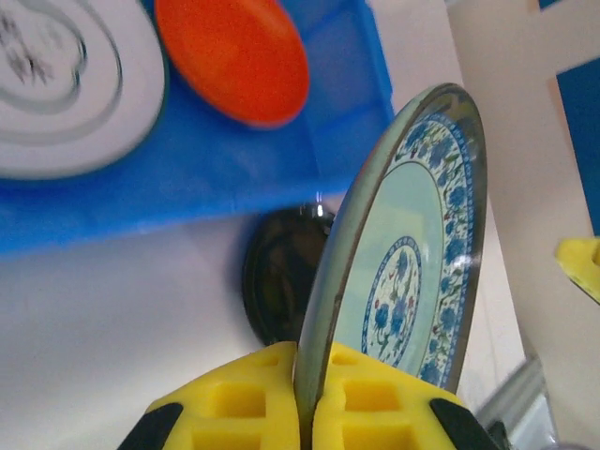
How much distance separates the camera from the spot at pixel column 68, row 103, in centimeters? The depth is 22.8 cm.
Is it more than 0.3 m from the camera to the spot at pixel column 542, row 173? Yes.
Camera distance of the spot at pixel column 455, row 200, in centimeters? Somewhere near 17.0 cm.
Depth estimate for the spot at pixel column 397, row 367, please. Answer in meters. I'd say 0.165 m.
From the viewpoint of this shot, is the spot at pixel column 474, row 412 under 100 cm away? Yes.
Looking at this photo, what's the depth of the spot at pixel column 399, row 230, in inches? Somewhere near 5.8 in.
